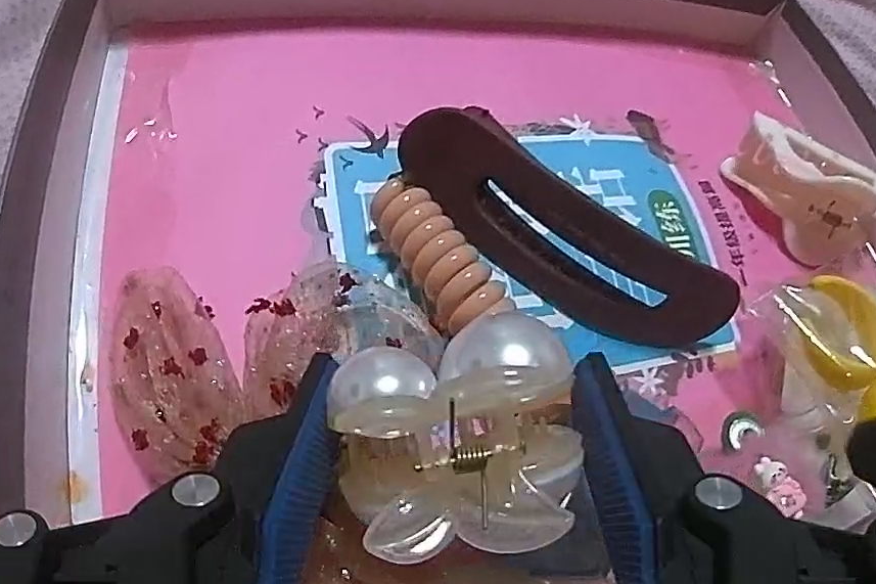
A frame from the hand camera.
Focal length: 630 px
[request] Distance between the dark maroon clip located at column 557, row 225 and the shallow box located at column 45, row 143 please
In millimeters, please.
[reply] Straight line: 142 millimeters.
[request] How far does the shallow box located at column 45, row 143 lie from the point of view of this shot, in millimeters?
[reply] 143 millimeters.
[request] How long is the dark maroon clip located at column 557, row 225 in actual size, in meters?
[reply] It measures roughly 0.109 meters.
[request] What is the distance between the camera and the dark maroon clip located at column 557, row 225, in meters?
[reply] The dark maroon clip located at column 557, row 225 sits about 0.168 meters away.
